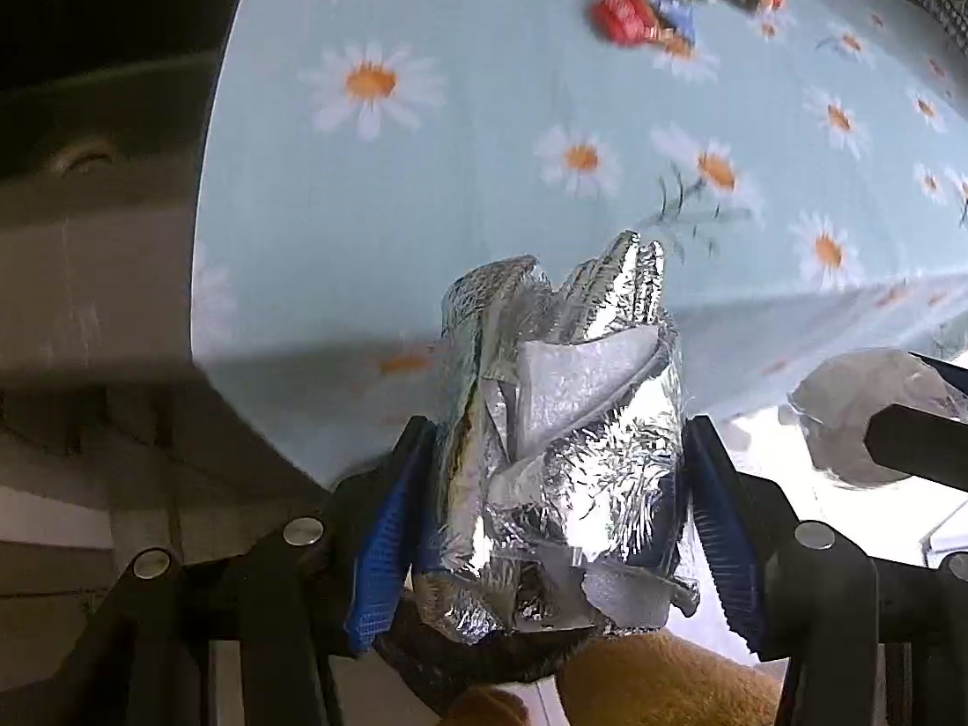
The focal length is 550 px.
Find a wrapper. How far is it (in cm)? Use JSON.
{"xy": [558, 502], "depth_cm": 8.4}
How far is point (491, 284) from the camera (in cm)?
11.1
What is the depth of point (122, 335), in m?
0.15
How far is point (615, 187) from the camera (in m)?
0.24
